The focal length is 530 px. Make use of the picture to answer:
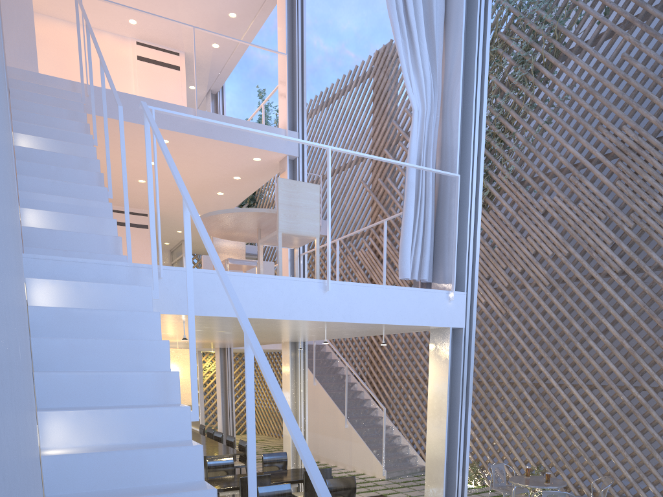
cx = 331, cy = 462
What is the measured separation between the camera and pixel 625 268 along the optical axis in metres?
3.54

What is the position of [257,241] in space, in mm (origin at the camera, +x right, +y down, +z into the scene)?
(-404, -1207, 2901)

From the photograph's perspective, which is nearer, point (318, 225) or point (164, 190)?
point (318, 225)

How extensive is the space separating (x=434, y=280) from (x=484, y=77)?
0.88 m

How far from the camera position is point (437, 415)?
265cm

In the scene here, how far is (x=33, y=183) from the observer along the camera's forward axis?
2330 mm

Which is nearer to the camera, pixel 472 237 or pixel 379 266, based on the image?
pixel 472 237

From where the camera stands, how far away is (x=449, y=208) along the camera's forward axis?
245 cm

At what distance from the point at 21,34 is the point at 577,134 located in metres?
3.66

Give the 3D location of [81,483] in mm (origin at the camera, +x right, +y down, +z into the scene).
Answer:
(-579, 49, 1235)

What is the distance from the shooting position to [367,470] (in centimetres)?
516

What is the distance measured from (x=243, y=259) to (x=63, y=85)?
5.01 feet

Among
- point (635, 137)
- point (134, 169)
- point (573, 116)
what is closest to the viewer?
point (635, 137)

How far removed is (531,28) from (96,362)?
4.41 meters

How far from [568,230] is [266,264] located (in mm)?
2185

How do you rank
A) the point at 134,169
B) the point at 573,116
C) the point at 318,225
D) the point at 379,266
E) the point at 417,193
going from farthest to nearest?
the point at 379,266, the point at 134,169, the point at 573,116, the point at 417,193, the point at 318,225

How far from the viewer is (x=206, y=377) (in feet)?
25.7

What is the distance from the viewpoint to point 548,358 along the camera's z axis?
4.07 metres

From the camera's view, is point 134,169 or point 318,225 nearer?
point 318,225

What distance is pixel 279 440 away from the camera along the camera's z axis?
754 cm

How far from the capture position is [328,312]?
220 centimetres

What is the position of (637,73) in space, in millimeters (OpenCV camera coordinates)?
(1965, -2501, 3422)

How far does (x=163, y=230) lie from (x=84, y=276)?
4.91 meters
